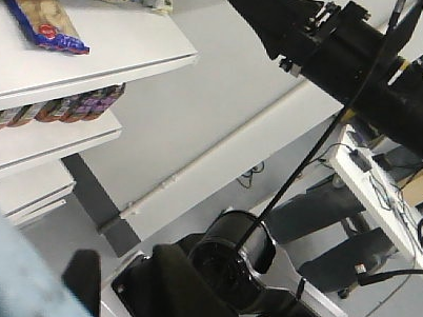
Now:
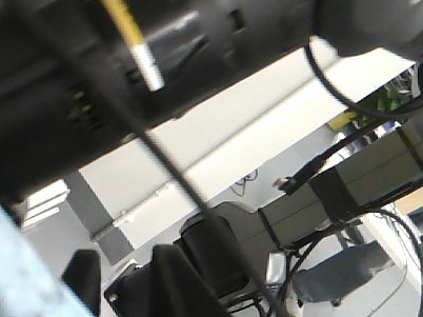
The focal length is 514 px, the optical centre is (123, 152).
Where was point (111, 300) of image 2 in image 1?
[118, 291]
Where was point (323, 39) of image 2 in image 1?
moved
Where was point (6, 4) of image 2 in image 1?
moved
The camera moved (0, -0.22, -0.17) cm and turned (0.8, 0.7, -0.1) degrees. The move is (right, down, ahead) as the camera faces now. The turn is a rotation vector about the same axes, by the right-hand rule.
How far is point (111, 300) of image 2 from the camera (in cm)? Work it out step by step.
Match in image 1: (118, 291)
Lens distortion: small
Without the rotation = (118, 291) rotated by (-0.8, -0.7, 0.1) degrees = (111, 299)
Disparity in y = 299 − 300 = -1 px, too small to triangulate
Depth ≈ 57.9 cm
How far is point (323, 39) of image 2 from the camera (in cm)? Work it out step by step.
Match in image 1: it moved, so can't triangulate
Depth ≈ 19.8 cm
